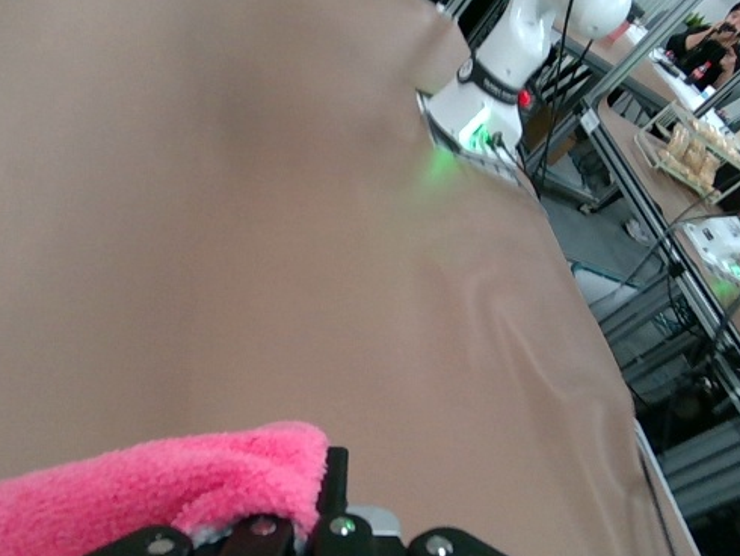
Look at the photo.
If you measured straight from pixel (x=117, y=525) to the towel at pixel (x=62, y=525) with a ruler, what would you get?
0.6 inches
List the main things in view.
Pink fluffy cloth, black gripper, tan-covered table, white robot arm base, metal frames, cables, a person
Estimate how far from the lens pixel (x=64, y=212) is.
22.2 inches
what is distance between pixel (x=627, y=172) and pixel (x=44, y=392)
72.0 inches
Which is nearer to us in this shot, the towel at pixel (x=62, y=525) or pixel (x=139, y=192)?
the towel at pixel (x=62, y=525)
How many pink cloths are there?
One
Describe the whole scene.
A black gripper holds a fluffy pink cloth over a table covered in a smooth tan material. Beyond it stands a white robot arm with a glowing green light at its base. In the background are metal frames, cables, a wire rack and a person in dark clothing.
